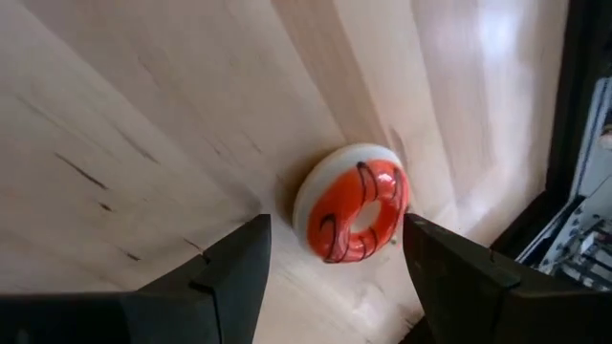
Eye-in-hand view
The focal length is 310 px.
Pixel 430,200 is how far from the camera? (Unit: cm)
About 18.3 cm.
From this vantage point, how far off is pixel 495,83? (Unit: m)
About 0.165 m.
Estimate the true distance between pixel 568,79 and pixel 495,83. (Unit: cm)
About 7.0 cm.
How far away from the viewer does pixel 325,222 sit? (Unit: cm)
About 10.8 cm.
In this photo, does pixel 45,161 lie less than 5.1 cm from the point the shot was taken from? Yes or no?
No.
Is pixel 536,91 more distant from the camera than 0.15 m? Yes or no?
Yes.
